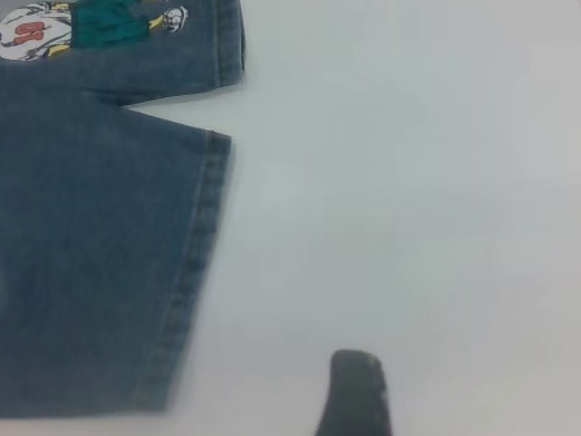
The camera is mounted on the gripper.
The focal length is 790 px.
### Could you tell me how far apart the spot at pixel (433, 4) and the spot at pixel (328, 217) really are? No need to be exact.
approx 20 cm

### What's the 3D distance the spot at pixel (274, 238) to the spot at pixel (261, 99)? No need to be exact.
Approximately 11 cm.

### What's the camera depth reading for the spot at pixel (261, 99)? No need to be exact.
It's roughly 56 cm from the lens.

### Has the spot at pixel (31, 206) got more than 100 cm of space between it and the camera? Write 1 for yes and 0 for no.
0

